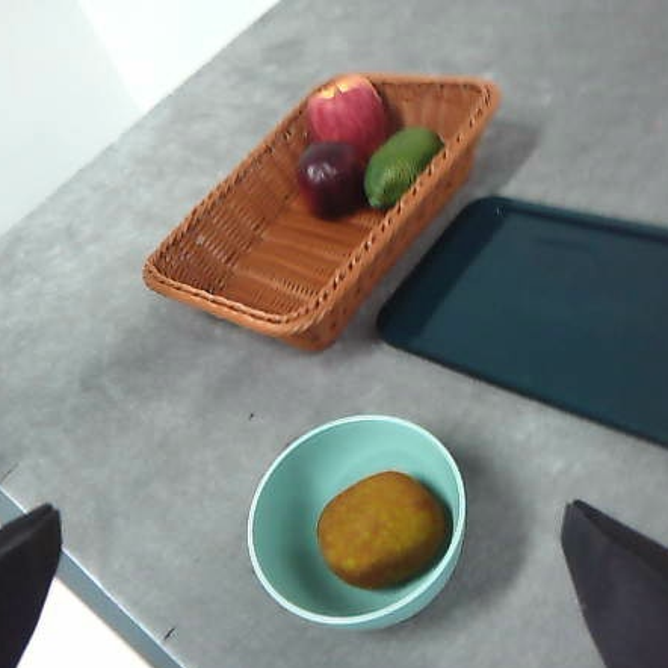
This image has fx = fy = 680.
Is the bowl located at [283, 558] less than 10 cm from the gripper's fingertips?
No

